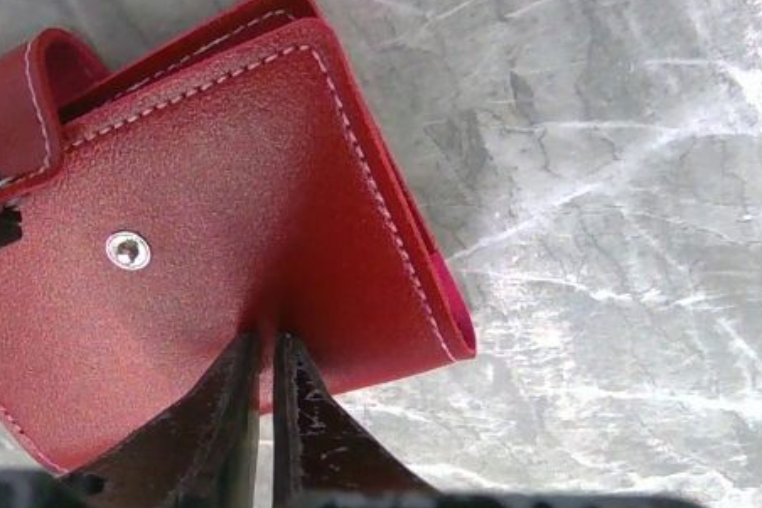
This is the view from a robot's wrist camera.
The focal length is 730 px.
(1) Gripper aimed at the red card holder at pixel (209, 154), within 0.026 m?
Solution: No.
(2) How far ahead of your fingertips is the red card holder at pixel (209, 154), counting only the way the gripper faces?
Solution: 1.2 cm.
